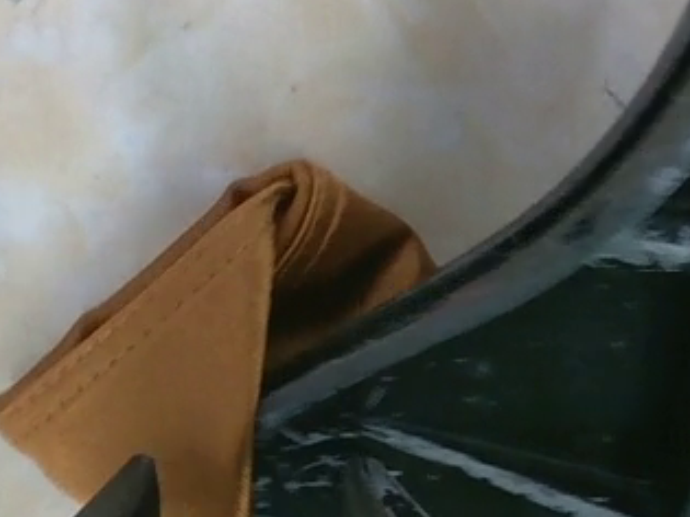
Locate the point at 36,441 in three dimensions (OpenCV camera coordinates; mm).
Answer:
(-57, 33, 166)

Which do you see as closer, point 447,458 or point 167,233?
point 447,458

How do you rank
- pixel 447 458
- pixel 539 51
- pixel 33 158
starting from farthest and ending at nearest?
pixel 539 51, pixel 33 158, pixel 447 458

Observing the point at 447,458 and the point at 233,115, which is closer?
the point at 447,458

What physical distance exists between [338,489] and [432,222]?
0.245ft

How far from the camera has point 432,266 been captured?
18.8cm

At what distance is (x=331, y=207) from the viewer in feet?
0.578

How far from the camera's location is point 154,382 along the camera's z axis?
160 millimetres

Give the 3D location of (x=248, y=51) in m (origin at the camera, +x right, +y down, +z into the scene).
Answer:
(-0.020, -0.041, 0.194)

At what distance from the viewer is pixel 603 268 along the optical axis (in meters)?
0.129

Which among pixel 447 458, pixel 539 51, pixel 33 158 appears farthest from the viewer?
pixel 539 51

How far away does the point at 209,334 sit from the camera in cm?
15.9

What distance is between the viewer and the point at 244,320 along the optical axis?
0.158m

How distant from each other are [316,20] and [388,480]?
10.4 centimetres

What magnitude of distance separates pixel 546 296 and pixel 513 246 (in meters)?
0.016

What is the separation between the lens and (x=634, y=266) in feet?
0.415

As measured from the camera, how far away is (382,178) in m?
0.203

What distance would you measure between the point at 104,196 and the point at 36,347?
0.032 meters

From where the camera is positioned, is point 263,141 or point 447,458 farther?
point 263,141

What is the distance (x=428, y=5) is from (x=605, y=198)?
9.2 centimetres

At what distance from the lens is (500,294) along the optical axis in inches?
5.31

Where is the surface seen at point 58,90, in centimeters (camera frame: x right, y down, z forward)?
(-5.5, -3.2, 18.1)

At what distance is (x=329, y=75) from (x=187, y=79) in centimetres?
3.0
